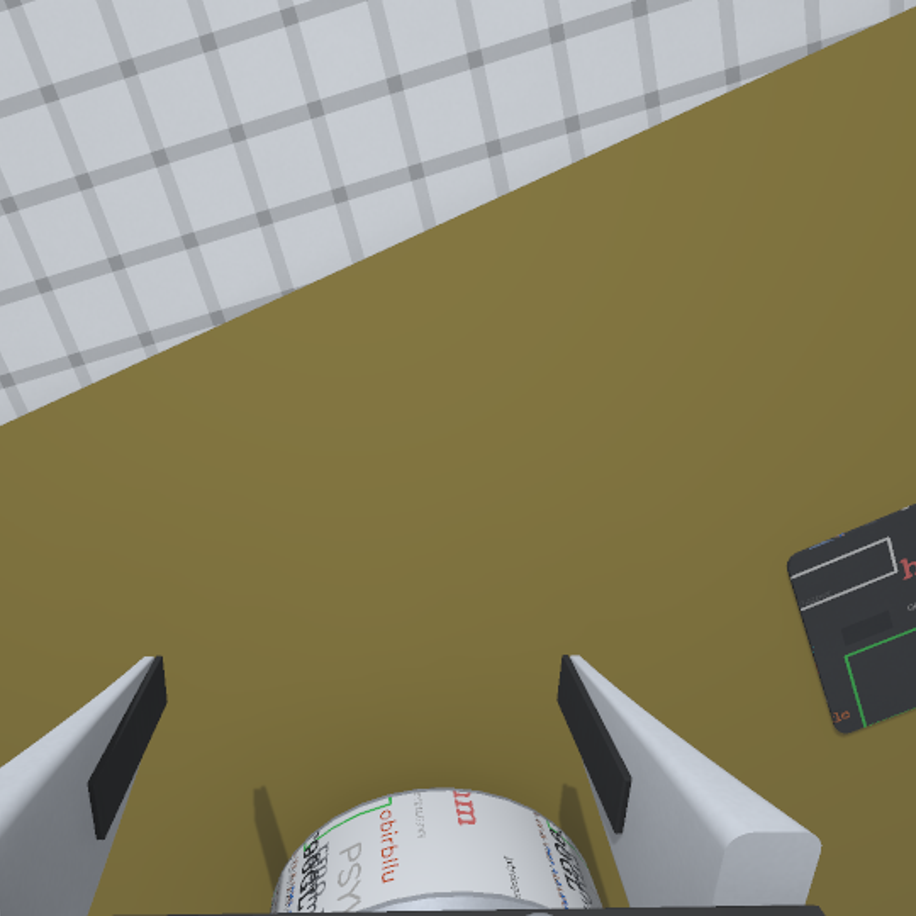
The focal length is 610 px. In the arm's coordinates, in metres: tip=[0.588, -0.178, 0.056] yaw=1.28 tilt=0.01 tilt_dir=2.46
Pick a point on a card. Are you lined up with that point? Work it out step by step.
Card: at (903, 606)
Spot straight below the gripper: (364, 603)
Error right in the picture ≈ 0.125 m
Error up in the picture ≈ -0.001 m
Picture right, in the arm's axes = (cos(yaw), sin(yaw)) = (cos(1.28), sin(1.28)) = (0.287, 0.958)
Picture up, in the arm's axes = (-sin(yaw), cos(yaw)) = (-0.958, 0.287)
Move = error right × picture right + error up × picture up = 0.125 × (0.287, 0.958) + (-0.001) × (-0.958, 0.287) = (0.037, 0.119) m
New position = tip + move = (0.588, -0.178) + (0.037, 0.119) = (0.625, -0.059) m
Length of the move = √(0.037² + 0.119²) = 0.125 m
Lined up (within 0.02 m)? 0.125 ≥ 0.02, so no
